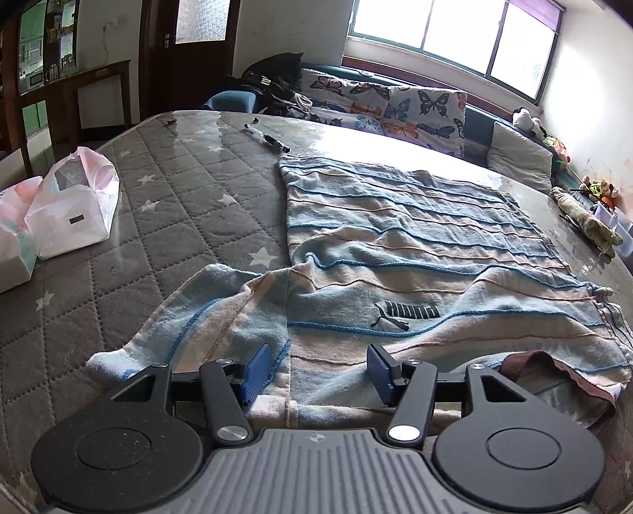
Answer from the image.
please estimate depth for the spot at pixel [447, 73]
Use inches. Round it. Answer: Approximately 79 in.
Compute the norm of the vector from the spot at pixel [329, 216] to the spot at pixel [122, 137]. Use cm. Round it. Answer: Approximately 44 cm.
